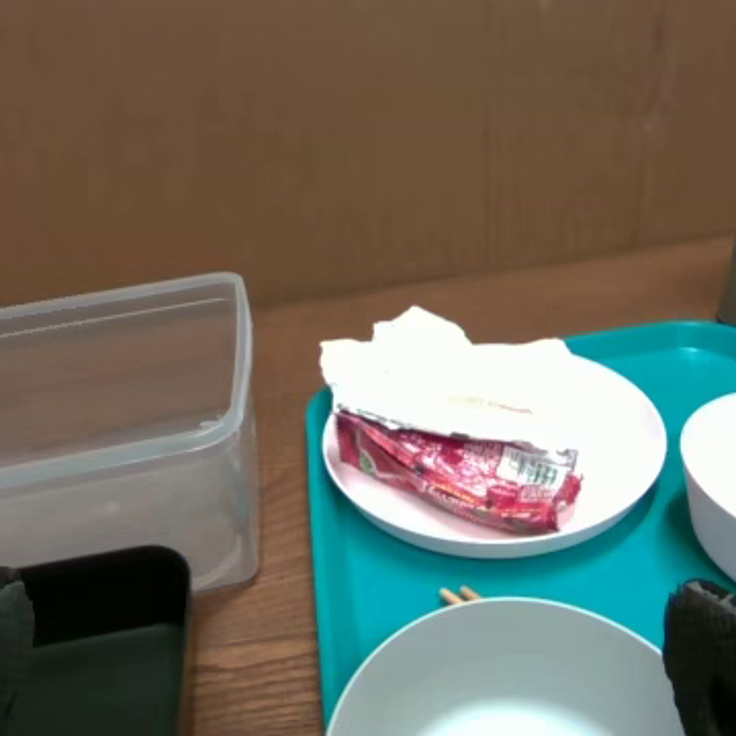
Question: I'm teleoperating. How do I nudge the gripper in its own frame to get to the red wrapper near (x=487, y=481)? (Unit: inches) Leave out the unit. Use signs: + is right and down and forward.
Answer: 2.7, 4.9, 8.0

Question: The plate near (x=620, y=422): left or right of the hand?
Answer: right

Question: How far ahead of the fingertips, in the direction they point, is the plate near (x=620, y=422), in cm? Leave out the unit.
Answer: 25.8

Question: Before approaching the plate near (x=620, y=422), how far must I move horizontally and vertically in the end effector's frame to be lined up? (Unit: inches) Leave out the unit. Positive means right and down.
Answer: 6.1, 4.8

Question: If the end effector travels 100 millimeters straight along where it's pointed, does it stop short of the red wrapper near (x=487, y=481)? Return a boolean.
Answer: true

